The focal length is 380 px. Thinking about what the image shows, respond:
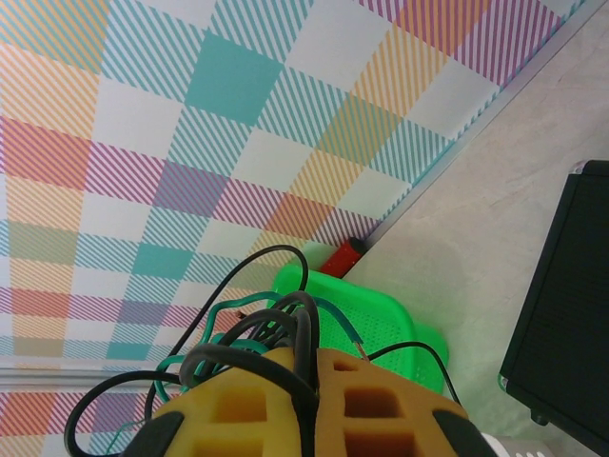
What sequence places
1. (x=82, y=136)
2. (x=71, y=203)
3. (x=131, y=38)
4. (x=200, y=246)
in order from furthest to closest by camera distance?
(x=200, y=246), (x=71, y=203), (x=82, y=136), (x=131, y=38)

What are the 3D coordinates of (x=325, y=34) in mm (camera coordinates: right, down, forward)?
(28, -208, 396)

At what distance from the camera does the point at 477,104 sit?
487 millimetres

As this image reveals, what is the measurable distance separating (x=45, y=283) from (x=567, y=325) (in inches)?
28.66

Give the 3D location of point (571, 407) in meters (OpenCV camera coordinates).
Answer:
(0.198, 0.129, 0.270)

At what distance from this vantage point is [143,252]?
612mm

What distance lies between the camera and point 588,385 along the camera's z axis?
0.264 metres

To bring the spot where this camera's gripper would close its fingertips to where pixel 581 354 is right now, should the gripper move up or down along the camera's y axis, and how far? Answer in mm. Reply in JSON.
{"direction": "down", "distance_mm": 56}

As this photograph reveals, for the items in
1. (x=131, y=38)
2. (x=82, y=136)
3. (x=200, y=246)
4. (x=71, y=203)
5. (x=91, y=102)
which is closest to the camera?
(x=131, y=38)

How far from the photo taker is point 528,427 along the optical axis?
0.352 metres

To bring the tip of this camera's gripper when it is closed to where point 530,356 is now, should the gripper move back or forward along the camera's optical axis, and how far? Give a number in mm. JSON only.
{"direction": "forward", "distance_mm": 208}

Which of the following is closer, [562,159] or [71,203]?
[562,159]

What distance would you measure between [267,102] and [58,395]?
2.790 ft

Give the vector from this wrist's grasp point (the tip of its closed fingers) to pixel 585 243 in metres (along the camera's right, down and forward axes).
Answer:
(0.217, -0.025, 0.190)

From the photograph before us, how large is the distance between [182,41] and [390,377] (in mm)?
402

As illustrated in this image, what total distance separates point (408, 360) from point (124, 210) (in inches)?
16.88

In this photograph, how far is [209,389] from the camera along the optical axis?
71 mm

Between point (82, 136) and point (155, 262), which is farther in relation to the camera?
point (155, 262)

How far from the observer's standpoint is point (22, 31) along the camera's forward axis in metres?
0.351

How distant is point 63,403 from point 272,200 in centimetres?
72.7

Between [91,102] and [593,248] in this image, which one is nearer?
[593,248]

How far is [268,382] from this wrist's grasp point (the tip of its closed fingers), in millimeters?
22

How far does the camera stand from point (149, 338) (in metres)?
0.829

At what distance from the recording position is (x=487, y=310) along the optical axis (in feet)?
1.357

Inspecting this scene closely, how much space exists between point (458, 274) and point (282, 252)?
30.9cm

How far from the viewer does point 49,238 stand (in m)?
0.556

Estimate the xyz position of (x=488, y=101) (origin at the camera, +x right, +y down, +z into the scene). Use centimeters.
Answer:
(24.6, -16.8, 48.4)
